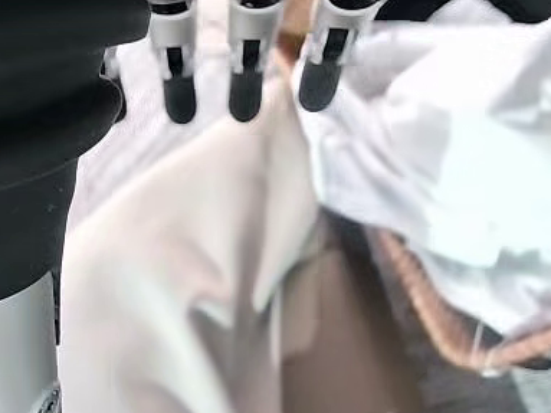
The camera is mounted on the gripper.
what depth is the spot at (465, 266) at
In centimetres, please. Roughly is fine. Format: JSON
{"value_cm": 37}
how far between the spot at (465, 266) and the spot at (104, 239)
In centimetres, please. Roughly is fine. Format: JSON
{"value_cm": 29}
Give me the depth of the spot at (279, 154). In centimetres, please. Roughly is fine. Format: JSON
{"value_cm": 46}
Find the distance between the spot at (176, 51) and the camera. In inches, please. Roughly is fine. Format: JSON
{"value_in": 6}
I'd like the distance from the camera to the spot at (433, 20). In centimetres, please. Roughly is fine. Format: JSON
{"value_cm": 43}
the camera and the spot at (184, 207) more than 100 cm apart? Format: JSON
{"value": false}
